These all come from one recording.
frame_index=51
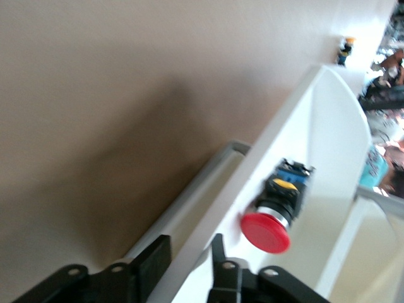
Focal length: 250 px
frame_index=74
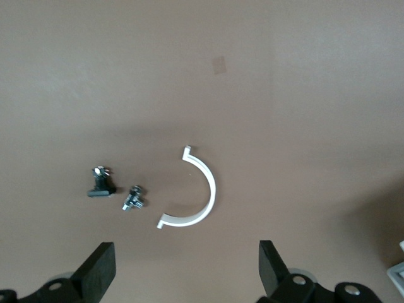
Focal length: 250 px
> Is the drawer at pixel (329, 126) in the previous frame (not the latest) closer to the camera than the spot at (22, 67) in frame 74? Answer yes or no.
yes
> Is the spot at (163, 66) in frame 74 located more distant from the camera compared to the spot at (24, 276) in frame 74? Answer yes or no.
no
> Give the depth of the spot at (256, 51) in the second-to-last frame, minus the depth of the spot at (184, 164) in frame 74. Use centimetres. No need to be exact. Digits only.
-11
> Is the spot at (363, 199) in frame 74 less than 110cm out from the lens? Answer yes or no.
yes
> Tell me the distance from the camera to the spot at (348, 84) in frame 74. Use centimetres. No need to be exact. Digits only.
44
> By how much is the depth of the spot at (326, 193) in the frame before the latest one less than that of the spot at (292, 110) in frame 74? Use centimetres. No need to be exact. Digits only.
14
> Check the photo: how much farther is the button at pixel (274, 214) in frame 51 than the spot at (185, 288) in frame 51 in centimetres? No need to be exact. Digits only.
5
